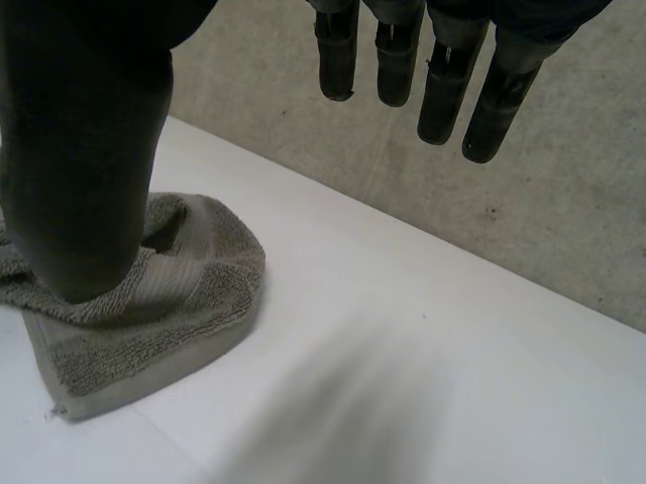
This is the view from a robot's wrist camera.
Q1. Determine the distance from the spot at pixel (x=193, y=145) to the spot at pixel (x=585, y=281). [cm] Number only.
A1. 69.7

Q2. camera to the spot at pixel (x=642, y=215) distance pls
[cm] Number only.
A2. 52.6

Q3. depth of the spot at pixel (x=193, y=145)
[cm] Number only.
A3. 75.4

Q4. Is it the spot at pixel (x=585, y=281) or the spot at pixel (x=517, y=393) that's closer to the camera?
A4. spot at pixel (x=517, y=393)

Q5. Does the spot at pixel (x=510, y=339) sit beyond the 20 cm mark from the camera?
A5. Yes.

